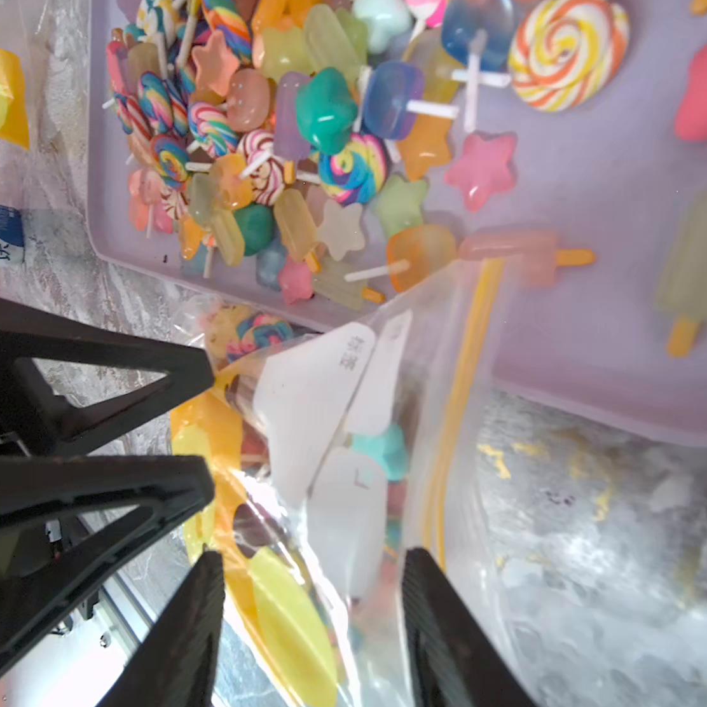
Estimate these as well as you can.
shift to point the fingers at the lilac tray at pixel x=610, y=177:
76 mm to the right and 72 mm up.
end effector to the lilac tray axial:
52 mm.
